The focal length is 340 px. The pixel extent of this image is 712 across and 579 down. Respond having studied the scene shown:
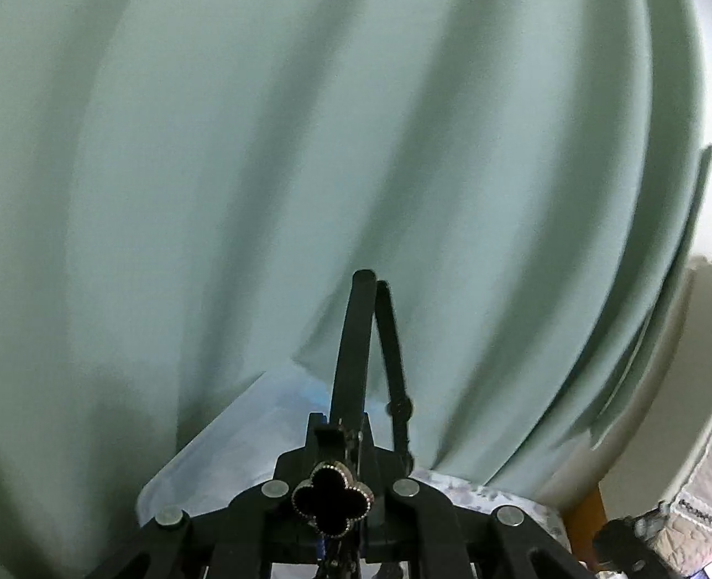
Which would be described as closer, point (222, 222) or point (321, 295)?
point (222, 222)

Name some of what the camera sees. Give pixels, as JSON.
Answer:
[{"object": "headband", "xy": [393, 354]}]

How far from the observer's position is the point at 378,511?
70 mm

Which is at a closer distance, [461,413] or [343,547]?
[343,547]

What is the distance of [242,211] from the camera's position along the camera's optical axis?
40.8 centimetres

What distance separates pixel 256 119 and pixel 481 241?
1.050ft

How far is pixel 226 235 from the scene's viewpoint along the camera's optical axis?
1.366 feet

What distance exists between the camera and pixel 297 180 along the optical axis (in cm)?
39.2

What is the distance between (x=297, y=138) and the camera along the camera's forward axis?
0.378m

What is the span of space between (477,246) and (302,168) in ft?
0.786

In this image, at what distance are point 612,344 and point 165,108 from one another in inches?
24.72

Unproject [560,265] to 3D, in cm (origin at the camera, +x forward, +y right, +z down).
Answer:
(40.1, 27.8, -4.0)

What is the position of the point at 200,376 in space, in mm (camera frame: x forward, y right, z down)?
(471, -239, 129)

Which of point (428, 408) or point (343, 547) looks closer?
point (343, 547)

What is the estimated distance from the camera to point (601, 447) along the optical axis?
447mm

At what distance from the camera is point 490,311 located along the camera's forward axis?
47.0 centimetres

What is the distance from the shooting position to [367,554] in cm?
6.0

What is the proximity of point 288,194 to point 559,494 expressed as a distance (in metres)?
0.713
